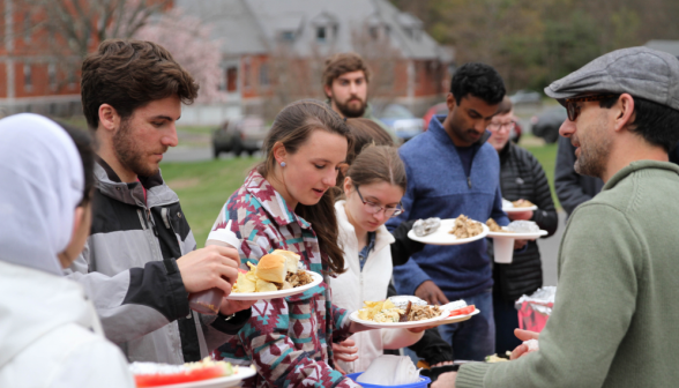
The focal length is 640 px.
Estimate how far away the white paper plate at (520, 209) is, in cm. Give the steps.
Edges: (502, 208), (537, 208)
Actual size ≈ 26.0 cm
Apparent size = 537 - 502 = 35 px
Depth = focal length × actual size / apparent size = 640 × 26.0 / 35 = 475.4 cm
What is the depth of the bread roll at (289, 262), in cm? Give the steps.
Edges: (272, 252), (300, 258)
Actual size ≈ 11.4 cm
Apparent size = √((300 - 272)² + (258 - 252)²) = 29 px
Depth = focal length × actual size / apparent size = 640 × 11.4 / 29 = 251.6 cm
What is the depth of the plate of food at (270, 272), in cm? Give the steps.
Edges: (228, 297), (322, 278)
Actual size ≈ 36.2 cm
Apparent size = √((322 - 228)² + (297 - 278)²) = 96 px
Depth = focal length × actual size / apparent size = 640 × 36.2 / 96 = 241.3 cm
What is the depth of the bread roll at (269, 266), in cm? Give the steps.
Edges: (256, 268), (286, 268)
Actual size ≈ 11.3 cm
Apparent size = 286 - 256 = 30 px
Depth = focal length × actual size / apparent size = 640 × 11.3 / 30 = 241.1 cm
